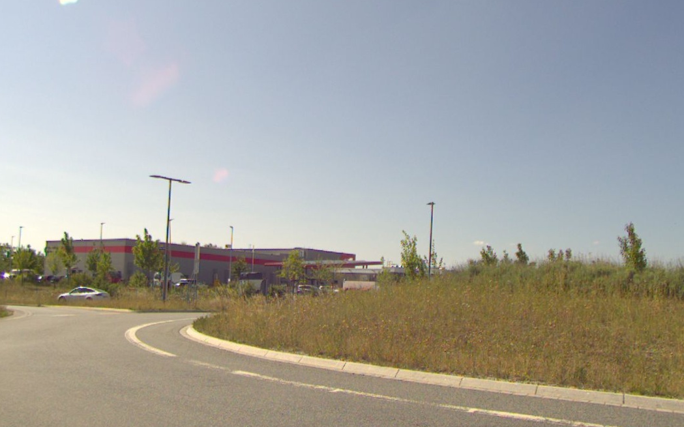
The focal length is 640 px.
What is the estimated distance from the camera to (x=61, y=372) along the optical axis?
27.2 feet

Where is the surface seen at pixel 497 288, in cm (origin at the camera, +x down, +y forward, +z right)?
(167, 1497, 354)

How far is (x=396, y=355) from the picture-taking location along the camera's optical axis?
10.3 meters

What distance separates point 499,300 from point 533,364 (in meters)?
3.80

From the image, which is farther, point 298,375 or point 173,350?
point 173,350

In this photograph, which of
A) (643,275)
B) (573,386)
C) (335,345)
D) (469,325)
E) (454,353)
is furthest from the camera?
(643,275)

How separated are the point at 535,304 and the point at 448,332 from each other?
2135 millimetres

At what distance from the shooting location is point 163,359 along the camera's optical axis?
10.0m

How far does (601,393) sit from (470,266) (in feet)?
36.3

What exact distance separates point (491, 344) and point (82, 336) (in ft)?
27.6

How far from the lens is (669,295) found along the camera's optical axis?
1339cm

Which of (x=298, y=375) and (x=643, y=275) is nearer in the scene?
(x=298, y=375)

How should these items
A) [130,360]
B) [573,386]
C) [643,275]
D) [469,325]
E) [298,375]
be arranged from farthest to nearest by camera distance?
[643,275] > [469,325] > [130,360] > [298,375] > [573,386]

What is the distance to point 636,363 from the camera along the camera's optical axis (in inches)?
397

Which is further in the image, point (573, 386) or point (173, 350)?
point (173, 350)

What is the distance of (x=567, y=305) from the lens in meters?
12.8

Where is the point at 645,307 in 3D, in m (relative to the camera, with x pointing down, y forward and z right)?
(1.71, 12.43, 5.64)

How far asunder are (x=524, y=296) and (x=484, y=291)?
1.49 meters

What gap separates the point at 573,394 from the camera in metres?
8.03

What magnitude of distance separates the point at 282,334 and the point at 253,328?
1198 mm

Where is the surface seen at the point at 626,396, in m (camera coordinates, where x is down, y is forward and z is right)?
(2.13, 7.94, 3.42)

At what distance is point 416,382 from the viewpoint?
8588 mm

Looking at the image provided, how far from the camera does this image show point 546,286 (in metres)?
15.2
